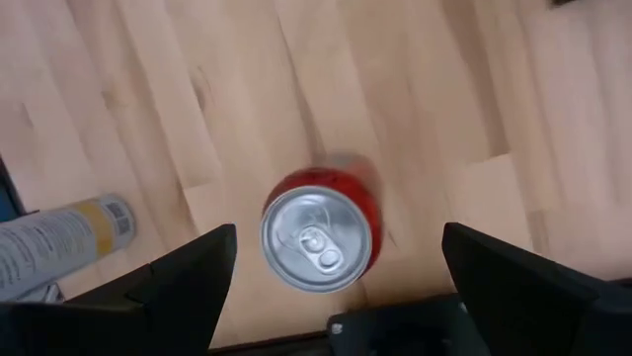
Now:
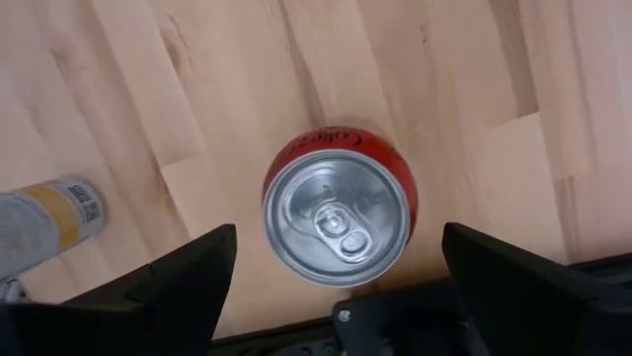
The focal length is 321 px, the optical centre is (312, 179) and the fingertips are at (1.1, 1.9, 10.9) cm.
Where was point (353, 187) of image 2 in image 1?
[329, 216]
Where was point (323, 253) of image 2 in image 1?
[306, 266]
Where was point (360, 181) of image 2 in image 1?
[335, 211]
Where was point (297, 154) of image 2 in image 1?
[288, 188]
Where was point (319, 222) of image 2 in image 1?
[303, 241]
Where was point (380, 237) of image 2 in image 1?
[349, 255]
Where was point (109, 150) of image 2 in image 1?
[141, 174]
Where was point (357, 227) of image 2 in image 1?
[332, 246]
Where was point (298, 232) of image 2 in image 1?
[287, 249]
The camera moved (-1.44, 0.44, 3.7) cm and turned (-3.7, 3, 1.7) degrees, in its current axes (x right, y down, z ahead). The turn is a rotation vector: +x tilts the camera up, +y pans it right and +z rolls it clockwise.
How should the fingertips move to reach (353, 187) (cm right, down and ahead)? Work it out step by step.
Match in image 1: (329, 216)
Lens distortion: small
With the camera's turn undone = (329, 216) rotated by (3.7, -3, -1.7) degrees = (313, 195)
Shift in x = 313 − 353 = -40 px
Pixels from centre = 313 − 312 = 1 px
Depth = (focal length × move right − pixels from centre × move ahead) / shift = (321 × (-1.44) − 1 × 3.7) / (-40) = (-462.24 − 3.7) / (-40) = -465.94 / (-40) = 11.6 cm
Right of the camera = (x − centre x) × depth / focal length = (353 − 312) × 11.6 / 321 = 1.5 cm
Down from the camera = (y − centre y) × depth / focal length = (187 − 179) × 11.6 / 321 = 0.3 cm
Offset = (right, down, depth) − fingertips = (1.5, 0.3, 11.6) − (1.1, 1.9, 10.9) = (0.4, -1.6, 0.7) cm
If I closed now, would that point be between the fingertips? maybe
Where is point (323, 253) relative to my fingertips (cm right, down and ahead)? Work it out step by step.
Match in image 1: (306, 266)
Lens distortion: small
With the camera's turn undone = (306, 266) rotated by (3.7, -3, -1.7) degrees = (292, 245)
Shift in x = 292 − 323 = -31 px
Pixels from centre = 292 − 312 = -20 px
Depth = (focal length × move right − pixels from centre × move ahead) / shift = (321 × (-1.44) − (-20) × 3.7) / (-31) = (-462.24 − (-74)) / (-31) = -388.24 / (-31) = 12.5 cm
Right of the camera = (x − centre x) × depth / focal length = (323 − 312) × 12.5 / 321 = 0.4 cm
Down from the camera = (y − centre y) × depth / focal length = (253 − 179) × 12.5 / 321 = 2.9 cm
Offset = (right, down, depth) − fingertips = (0.4, 2.9, 12.5) − (1.1, 1.9, 10.9) = (-0.7, 1.0, 1.6) cm
If I closed now, would that point be between the fingertips? maybe
